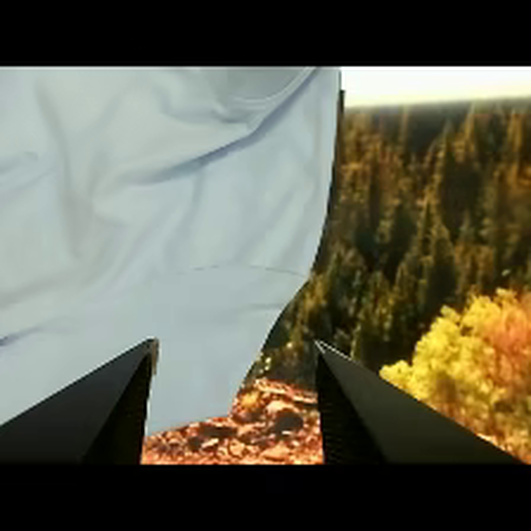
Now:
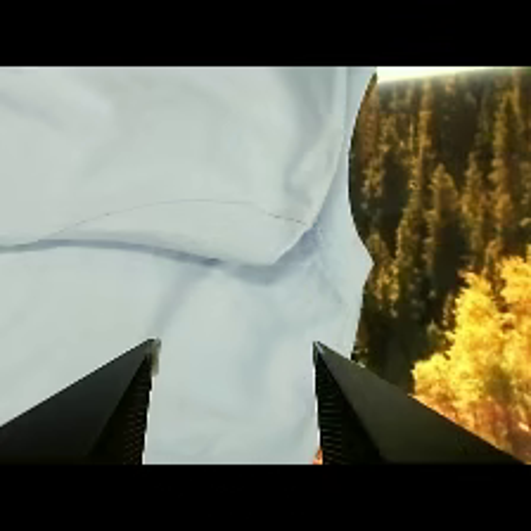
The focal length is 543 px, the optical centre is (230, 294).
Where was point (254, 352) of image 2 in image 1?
hidden
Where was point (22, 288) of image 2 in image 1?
[84, 342]
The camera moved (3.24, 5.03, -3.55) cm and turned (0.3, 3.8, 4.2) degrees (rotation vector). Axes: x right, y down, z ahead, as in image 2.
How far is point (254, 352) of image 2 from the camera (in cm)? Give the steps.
In image 1: hidden, so can't triangulate
Depth by eye ≈ 38.3 cm
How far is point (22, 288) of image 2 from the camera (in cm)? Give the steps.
In image 1: (84, 342)
Lens distortion: small
Corrected for the turn = (84, 342) rotated by (-0.3, -3.8, -4.2) degrees = (49, 358)
Shift in y = 358 - 288 = 70 px
Pixels from centre = 358 - 294 = 64 px
Depth = (focal length × move down - pixels from centre × move ahead) / shift = (543 × 5.03 - 64 × (-3.55)) / 70 = (2731.29 - (-227.2)) / 70 = 2958.49 / 70 = 42.3 cm
